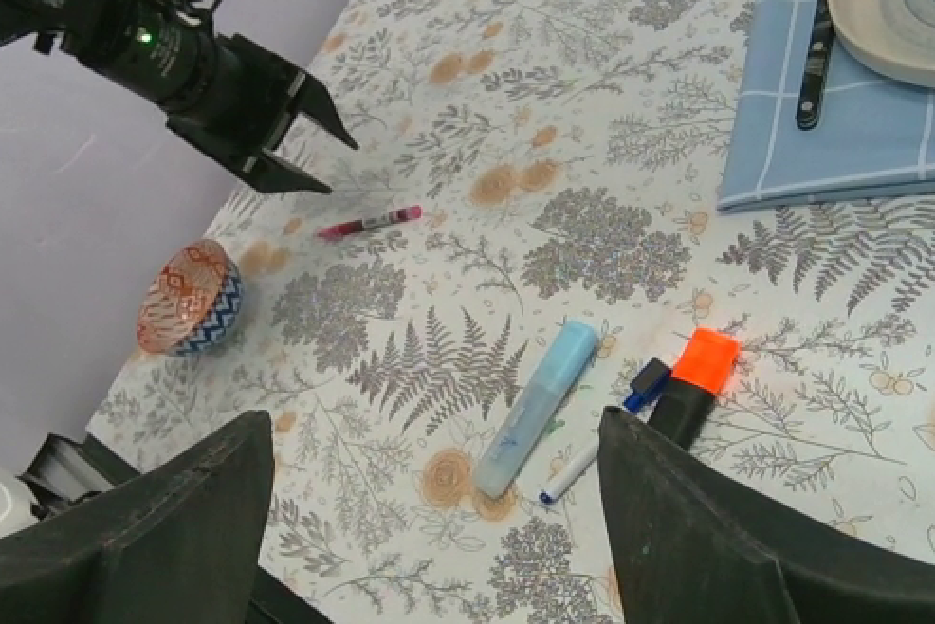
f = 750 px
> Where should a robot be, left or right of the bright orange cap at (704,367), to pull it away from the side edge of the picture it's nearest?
left
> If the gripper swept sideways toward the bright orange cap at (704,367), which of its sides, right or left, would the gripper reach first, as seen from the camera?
left
